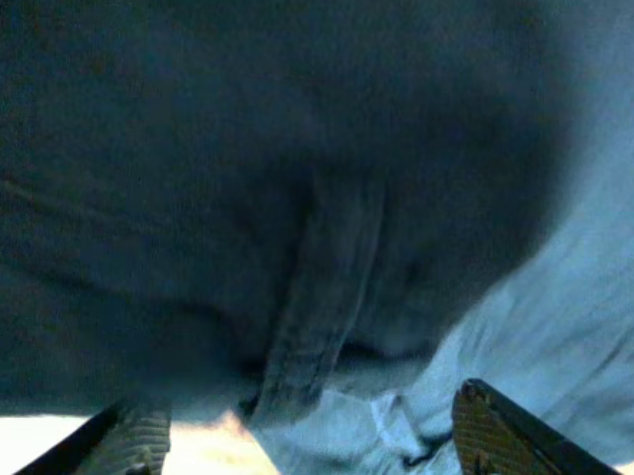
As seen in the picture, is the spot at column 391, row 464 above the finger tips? Nope
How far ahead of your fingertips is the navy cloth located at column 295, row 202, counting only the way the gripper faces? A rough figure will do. 5 cm
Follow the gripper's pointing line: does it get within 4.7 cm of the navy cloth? Yep
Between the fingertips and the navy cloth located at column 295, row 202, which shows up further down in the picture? The fingertips
